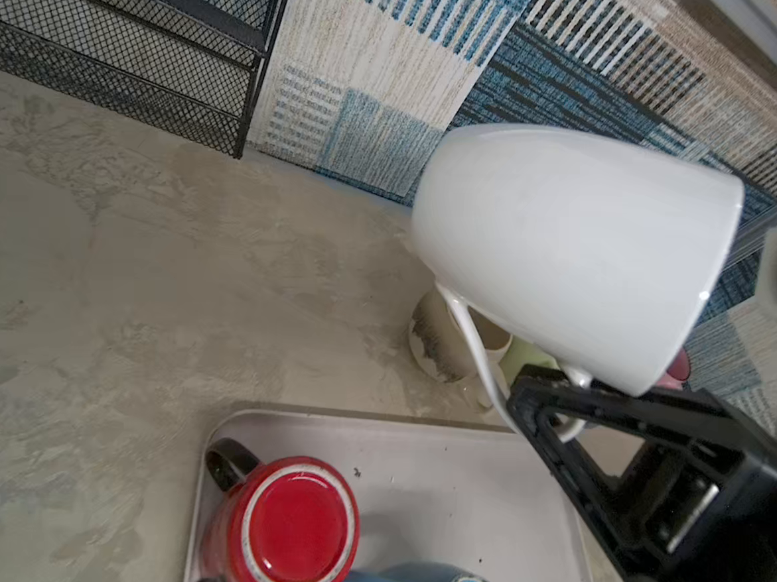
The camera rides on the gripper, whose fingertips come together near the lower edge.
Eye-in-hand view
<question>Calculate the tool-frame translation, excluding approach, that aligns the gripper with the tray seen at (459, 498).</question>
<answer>2.6 cm to the right and 25.3 cm down</answer>
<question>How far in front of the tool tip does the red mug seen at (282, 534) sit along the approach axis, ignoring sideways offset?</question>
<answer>11.3 cm</answer>
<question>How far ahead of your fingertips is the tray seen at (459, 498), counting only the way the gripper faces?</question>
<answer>23.5 cm</answer>
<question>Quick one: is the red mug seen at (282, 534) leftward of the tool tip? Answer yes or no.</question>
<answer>Yes</answer>
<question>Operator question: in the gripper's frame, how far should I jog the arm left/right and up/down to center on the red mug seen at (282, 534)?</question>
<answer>8.6 cm to the left and 14.0 cm down</answer>
